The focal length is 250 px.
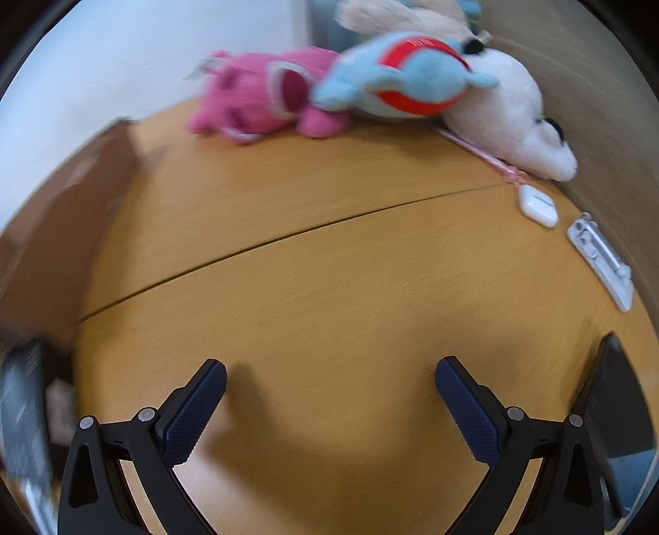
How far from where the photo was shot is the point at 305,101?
228 millimetres

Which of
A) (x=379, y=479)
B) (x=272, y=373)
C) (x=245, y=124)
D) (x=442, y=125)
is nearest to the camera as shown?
(x=379, y=479)

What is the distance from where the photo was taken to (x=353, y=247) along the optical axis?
0.507 feet

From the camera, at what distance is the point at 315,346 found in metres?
0.121

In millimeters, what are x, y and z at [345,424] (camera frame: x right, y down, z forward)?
(7, 61, 99)

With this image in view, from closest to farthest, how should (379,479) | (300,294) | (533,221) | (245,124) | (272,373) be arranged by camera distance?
(379,479)
(272,373)
(300,294)
(533,221)
(245,124)

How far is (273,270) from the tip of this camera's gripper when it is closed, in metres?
0.060

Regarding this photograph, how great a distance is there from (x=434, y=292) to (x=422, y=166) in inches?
5.56

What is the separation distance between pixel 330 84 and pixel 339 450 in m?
0.291

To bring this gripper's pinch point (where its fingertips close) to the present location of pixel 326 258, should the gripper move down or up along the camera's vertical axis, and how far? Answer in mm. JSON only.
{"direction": "up", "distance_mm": 53}

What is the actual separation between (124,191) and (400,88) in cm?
33.6

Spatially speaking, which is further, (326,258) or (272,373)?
(326,258)

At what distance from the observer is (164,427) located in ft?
0.190

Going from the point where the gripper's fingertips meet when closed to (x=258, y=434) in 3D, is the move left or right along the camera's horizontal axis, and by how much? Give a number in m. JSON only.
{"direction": "left", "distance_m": 0.034}

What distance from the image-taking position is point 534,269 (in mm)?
140

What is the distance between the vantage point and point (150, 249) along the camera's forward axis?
0.546ft

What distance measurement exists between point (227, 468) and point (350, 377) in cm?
7.5

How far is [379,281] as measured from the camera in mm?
140

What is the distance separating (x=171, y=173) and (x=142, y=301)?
7.25 inches

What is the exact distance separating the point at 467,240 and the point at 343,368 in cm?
12.0

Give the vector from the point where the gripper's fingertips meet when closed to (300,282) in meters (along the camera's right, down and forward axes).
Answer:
(-0.017, -0.039, 0.013)

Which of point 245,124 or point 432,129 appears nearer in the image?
point 245,124

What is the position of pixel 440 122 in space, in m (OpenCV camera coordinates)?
(0.148, -0.219, 0.266)

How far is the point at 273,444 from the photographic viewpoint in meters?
0.095

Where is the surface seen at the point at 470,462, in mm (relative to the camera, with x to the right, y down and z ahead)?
(65, 82, 83)

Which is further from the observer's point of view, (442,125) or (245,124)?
(442,125)

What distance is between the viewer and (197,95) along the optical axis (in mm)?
556
